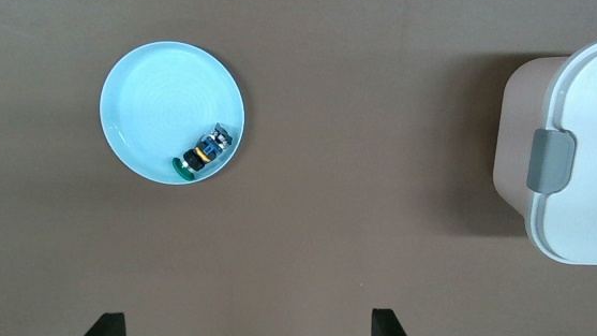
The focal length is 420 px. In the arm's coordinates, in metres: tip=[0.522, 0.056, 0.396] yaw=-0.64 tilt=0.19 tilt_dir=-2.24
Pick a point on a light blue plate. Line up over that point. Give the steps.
Light blue plate: pixel (168, 91)
Spot straight below the gripper: (271, 122)
Gap right in the picture ≈ -0.133 m
Gap up in the picture ≈ 0.043 m
Picture right, in the arm's axes = (cos(yaw), sin(yaw)) = (cos(-0.64), sin(-0.64)) = (0.802, -0.597)
Picture up, in the arm's axes = (-sin(yaw), cos(yaw)) = (0.597, 0.802)
Move = gap right × picture right + gap up × picture up = -0.133 × (0.802, -0.597) + 0.043 × (0.597, 0.802) = (-0.081, 0.114) m
Target = tip + move = (0.522, 0.056) + (-0.081, 0.114) = (0.441, 0.170) m
Length of the move = √((-0.081)² + 0.114²) = 0.140 m
Lined up before moving (within 0.02 m)? 0.140 ≥ 0.02, so no
